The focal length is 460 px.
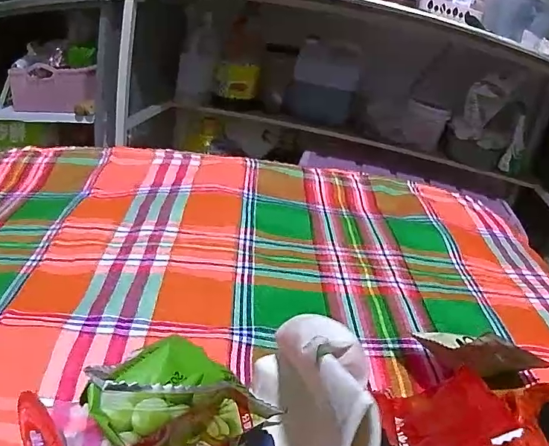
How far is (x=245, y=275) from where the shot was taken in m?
0.272

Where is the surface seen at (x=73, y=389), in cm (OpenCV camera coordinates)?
(-8.8, 6.7, 17.4)

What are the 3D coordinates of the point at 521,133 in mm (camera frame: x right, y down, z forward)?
(609, -255, 1032)

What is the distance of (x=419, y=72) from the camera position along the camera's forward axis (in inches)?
46.91

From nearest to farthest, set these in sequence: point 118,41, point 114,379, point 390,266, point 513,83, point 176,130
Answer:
point 114,379, point 390,266, point 118,41, point 513,83, point 176,130

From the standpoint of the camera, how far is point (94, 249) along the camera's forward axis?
27.7cm

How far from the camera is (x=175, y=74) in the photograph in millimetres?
1151

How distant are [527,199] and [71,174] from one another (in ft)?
3.846

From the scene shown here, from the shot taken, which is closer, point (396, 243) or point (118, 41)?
point (396, 243)

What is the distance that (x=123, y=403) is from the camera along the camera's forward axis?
0.362ft

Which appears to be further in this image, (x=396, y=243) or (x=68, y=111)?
(x=68, y=111)

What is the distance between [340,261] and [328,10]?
766mm

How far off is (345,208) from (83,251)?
215 mm

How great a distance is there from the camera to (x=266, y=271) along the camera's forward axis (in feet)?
0.917

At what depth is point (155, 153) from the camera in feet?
1.364

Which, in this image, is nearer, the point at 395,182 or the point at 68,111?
the point at 395,182

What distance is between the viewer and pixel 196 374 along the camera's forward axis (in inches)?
5.13

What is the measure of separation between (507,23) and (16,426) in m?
1.124

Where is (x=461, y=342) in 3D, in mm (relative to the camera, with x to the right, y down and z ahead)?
(93, 57, 208)

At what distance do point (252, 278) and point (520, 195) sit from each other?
115.4 cm

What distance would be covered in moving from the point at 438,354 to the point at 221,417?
0.123 metres

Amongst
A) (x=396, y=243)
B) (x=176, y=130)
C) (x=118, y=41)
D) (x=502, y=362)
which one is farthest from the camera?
(x=176, y=130)

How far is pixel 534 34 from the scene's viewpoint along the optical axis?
88.6cm
